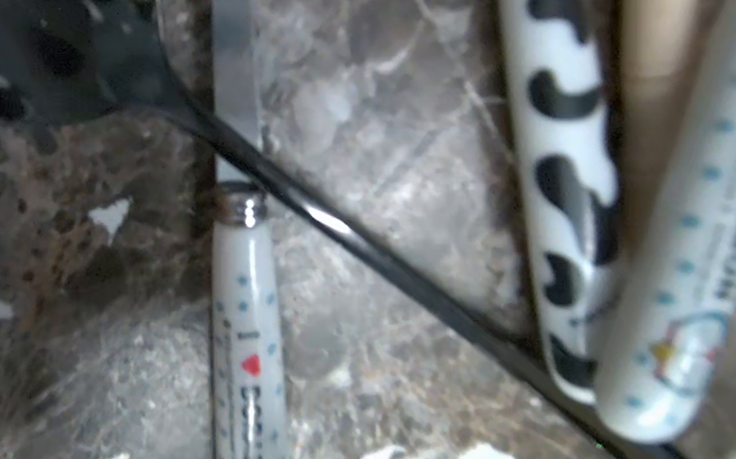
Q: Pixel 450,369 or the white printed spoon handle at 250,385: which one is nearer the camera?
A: Pretty sure it's the white printed spoon handle at 250,385.
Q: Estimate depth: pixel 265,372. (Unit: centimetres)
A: I'd estimate 9.8 centimetres.
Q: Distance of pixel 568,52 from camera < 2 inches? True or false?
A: False.
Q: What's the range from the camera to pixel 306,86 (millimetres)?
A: It's roughly 96 millimetres from the lens.
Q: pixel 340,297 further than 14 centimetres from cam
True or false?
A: False.
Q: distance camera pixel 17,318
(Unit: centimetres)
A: Around 8.8 centimetres.
